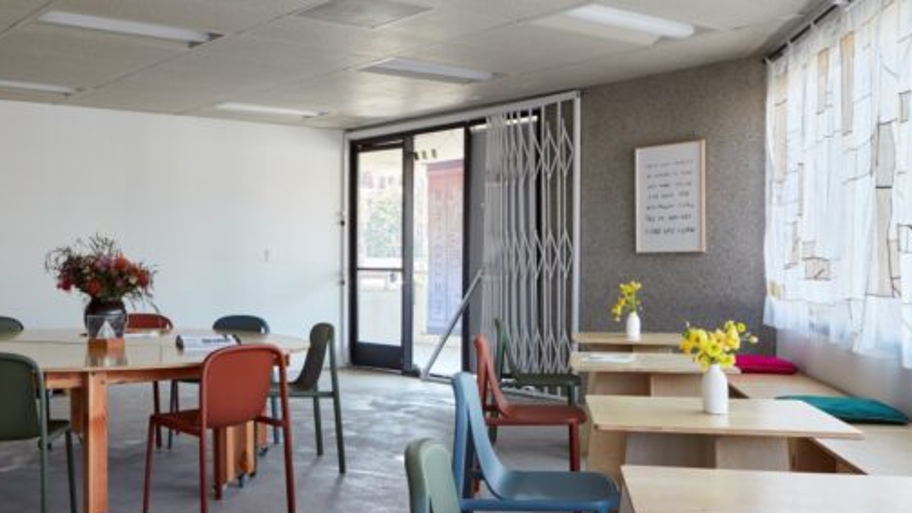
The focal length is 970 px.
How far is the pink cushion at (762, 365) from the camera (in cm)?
544.1
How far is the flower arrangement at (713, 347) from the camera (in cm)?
329.9
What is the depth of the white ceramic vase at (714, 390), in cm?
313.3
